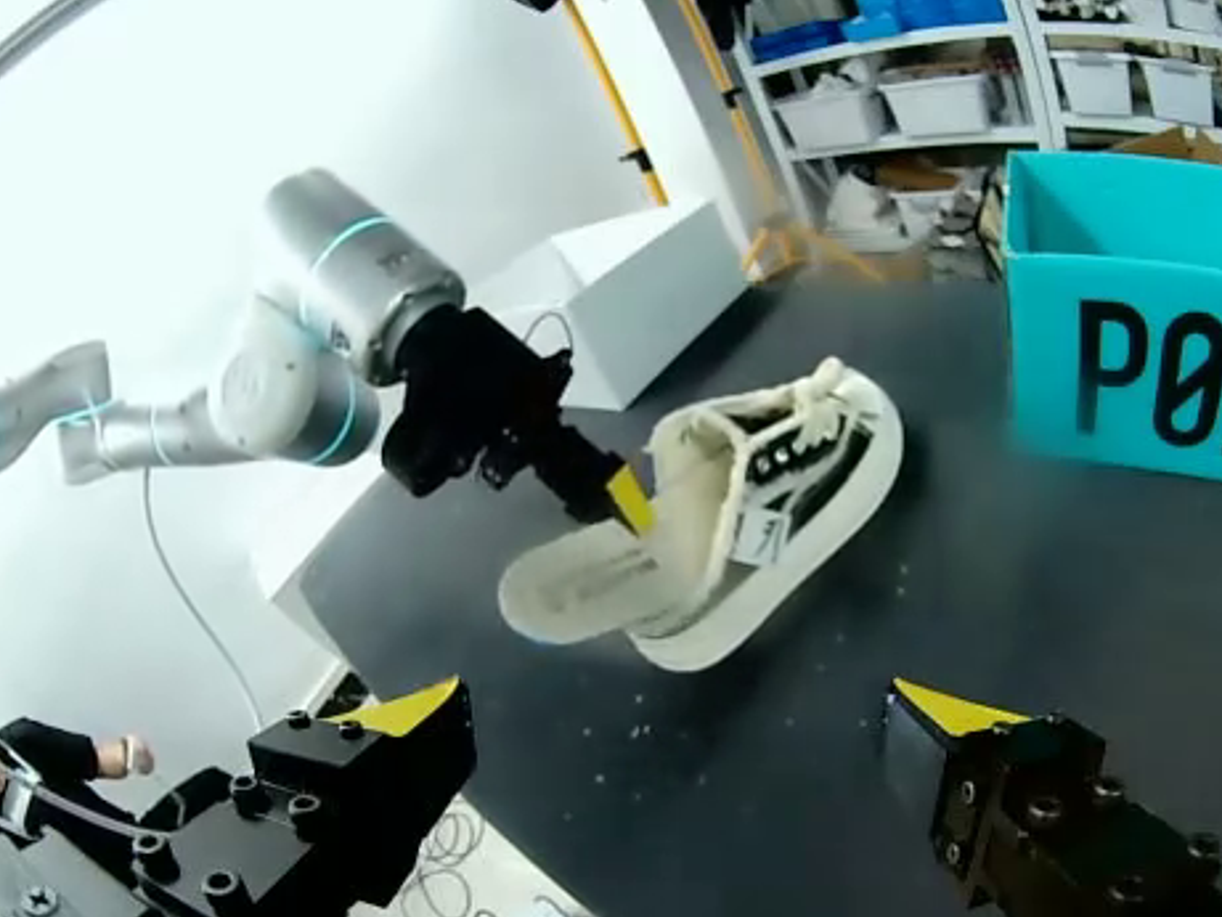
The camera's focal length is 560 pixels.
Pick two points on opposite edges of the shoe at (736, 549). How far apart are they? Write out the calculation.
Physical size ≈ 11.8 cm
Opposite edges: (655, 465), (783, 598)
Apparent size = √((783 - 655)² + (598 - 465)²) = 185 px
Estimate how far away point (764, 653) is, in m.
0.33
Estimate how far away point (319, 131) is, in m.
1.13
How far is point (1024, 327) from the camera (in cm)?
28.8
